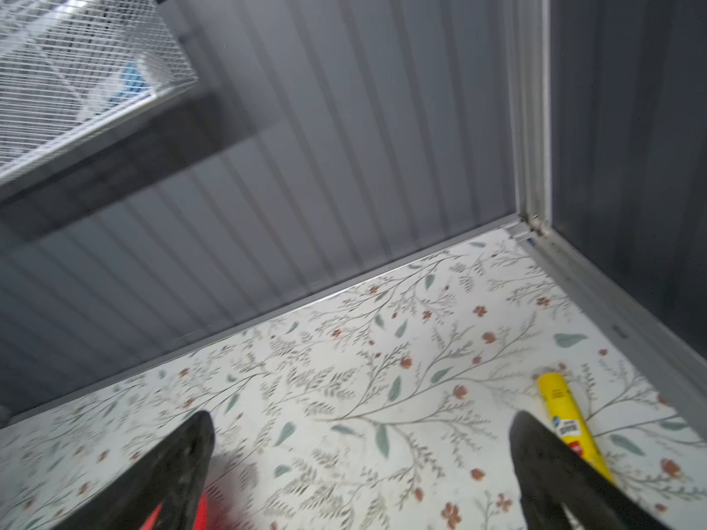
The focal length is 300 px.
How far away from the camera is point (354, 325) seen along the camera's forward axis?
0.463m

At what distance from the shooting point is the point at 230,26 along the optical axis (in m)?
0.347

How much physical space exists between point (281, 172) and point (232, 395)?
325mm

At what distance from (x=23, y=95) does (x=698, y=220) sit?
633mm

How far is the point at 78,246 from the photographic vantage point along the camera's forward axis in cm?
49.2

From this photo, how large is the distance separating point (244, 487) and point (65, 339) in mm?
510

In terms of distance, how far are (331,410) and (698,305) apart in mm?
398

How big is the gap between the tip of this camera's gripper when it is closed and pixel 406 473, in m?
0.253

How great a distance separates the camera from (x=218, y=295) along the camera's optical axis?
57.3cm

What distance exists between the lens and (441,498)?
27.1 centimetres

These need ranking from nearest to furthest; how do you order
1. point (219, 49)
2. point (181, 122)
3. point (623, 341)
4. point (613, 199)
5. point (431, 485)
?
1. point (431, 485)
2. point (623, 341)
3. point (613, 199)
4. point (219, 49)
5. point (181, 122)

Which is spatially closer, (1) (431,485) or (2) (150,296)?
(1) (431,485)

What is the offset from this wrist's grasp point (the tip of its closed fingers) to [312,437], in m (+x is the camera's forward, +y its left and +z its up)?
(0.268, 0.051, -0.146)

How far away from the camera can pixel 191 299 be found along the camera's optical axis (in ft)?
1.879

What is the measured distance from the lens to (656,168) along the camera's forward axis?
0.882ft

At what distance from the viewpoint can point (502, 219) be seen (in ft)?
1.675

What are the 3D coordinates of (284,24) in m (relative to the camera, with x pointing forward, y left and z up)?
(0.349, 0.081, 0.267)

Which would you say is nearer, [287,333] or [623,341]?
[623,341]

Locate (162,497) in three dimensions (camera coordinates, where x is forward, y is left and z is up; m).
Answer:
(0.076, 0.047, -0.054)

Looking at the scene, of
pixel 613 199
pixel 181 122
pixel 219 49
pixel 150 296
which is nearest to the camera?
pixel 613 199

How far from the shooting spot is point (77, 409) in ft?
1.946

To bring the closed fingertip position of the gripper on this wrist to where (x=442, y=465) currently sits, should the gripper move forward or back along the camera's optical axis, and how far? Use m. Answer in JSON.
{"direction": "forward", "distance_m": 0.194}

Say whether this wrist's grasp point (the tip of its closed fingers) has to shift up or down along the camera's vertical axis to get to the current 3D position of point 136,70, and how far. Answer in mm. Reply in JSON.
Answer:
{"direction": "up", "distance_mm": 219}

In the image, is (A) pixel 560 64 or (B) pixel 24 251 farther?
(B) pixel 24 251

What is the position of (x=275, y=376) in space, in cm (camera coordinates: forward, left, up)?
(45.5, 11.7, -15.6)

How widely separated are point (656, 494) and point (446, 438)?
0.157m

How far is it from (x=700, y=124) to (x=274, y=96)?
0.425 m
